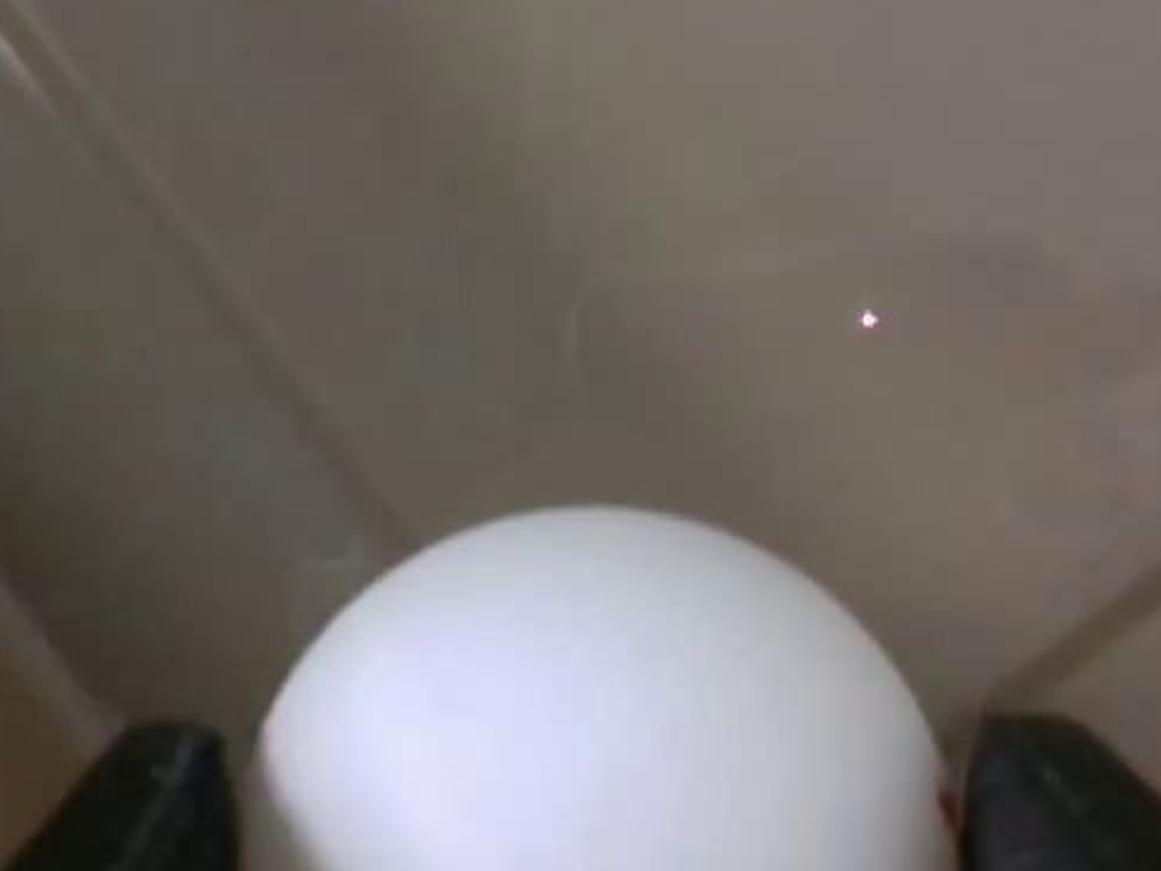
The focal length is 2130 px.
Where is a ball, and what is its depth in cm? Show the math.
Position in the image: (598, 836)
Edge pixels: (244, 823), (945, 823)
Size in the image = 945 - 244 = 701 px
Real size ~ 3.6 cm
Distance = focal length * real size / size in the image = 2130 * 3.6 / 701 = 10.9 cm
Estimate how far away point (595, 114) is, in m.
0.18
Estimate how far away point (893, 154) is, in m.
0.18
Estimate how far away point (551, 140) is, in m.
0.18
